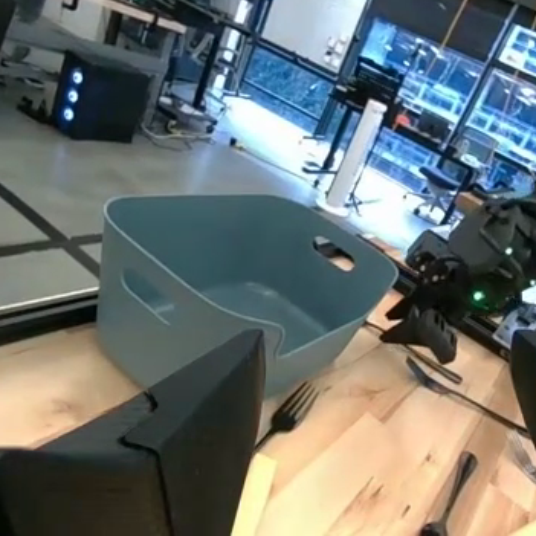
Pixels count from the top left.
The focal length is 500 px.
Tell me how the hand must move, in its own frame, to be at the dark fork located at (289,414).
Left by 5.9 centimetres, then down by 21.4 centimetres, then forward by 26.4 centimetres
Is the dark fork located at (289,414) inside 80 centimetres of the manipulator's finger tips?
Yes
